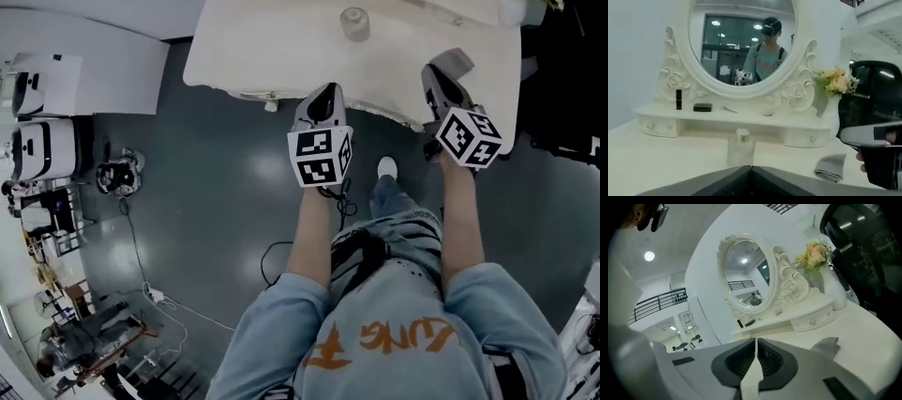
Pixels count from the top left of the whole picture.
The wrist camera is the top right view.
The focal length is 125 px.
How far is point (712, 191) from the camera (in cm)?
6.6
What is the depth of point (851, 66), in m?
0.567
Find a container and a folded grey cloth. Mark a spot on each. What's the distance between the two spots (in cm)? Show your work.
Container: pixel (743, 147), depth ~ 26.6 cm
Folded grey cloth: pixel (829, 166), depth ~ 27.5 cm
Difference in the image plane ~ 23.1 cm
Depth difference = 27.5 - 26.6 = 0.9 cm
Total distance = sqrt(difference in the image plane**2 + depth difference**2) = sqrt(23.1**2 + 0.9**2) = 23.1 cm
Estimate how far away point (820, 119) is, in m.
0.494
